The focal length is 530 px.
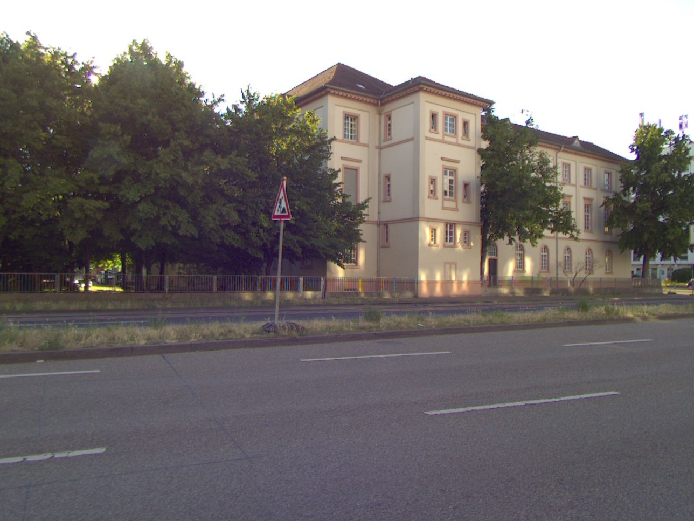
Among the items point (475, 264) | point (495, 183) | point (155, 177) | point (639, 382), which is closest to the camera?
point (639, 382)

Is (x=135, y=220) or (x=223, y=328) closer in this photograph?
(x=223, y=328)

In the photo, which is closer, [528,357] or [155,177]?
[528,357]

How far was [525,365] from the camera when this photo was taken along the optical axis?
8354 millimetres

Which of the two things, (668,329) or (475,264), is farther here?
(475,264)

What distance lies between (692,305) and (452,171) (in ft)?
57.5

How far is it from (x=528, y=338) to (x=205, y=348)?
6770 mm

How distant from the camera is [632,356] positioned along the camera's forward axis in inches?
379

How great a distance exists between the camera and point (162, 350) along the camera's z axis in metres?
8.50

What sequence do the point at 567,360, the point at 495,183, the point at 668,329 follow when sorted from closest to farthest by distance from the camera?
the point at 567,360 < the point at 668,329 < the point at 495,183

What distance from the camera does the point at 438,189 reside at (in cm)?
3507

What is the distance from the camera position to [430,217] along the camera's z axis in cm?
3454

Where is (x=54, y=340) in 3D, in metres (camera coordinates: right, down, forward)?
(-4.55, 1.19, 7.84)

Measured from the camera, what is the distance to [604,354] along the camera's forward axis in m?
9.71

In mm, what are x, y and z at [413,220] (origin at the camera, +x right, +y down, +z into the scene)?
(4054, -2421, 33834)

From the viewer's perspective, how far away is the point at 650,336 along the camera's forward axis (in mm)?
12376

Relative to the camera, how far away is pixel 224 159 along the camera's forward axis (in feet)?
74.2

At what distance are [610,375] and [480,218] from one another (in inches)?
1274

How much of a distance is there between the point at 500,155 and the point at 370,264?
41.9 ft

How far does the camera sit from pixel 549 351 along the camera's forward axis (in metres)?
9.75

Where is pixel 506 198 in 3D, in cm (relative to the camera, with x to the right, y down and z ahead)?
(1009, -383, 3503)

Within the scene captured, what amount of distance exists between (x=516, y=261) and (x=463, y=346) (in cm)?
3921

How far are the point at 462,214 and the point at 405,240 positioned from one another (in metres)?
4.85
